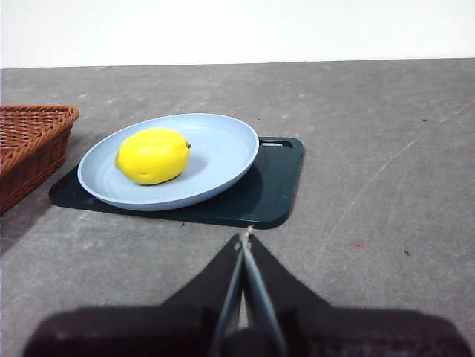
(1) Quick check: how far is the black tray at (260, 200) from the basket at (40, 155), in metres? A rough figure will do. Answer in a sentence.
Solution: It comes to 0.25 metres.
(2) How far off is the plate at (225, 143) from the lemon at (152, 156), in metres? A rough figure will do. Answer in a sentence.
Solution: I get 0.11 metres.
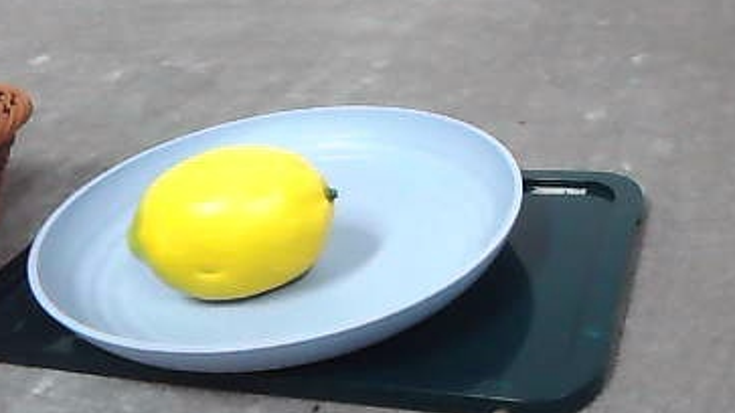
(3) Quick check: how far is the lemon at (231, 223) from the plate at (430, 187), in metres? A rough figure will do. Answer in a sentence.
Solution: It comes to 0.11 metres.
